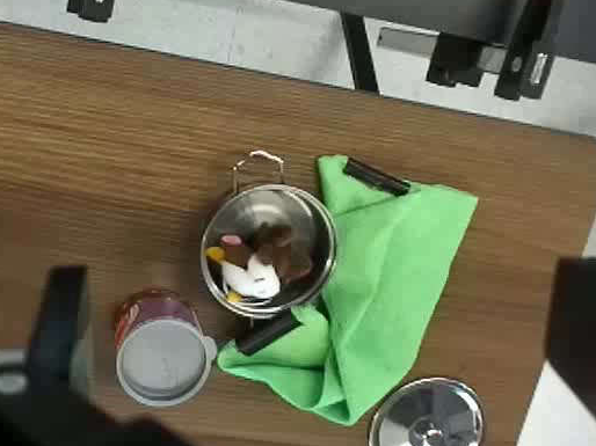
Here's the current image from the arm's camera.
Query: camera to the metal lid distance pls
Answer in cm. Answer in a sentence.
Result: It's 68.1 centimetres away.
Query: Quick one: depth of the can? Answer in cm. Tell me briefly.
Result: Estimated at 60.1 centimetres.
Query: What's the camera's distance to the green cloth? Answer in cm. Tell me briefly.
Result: 64.0 centimetres, roughly.
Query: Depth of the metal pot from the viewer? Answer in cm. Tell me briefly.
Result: Approximately 61.5 centimetres.
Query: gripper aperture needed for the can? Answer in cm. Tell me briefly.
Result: Looks like 7.0 centimetres.
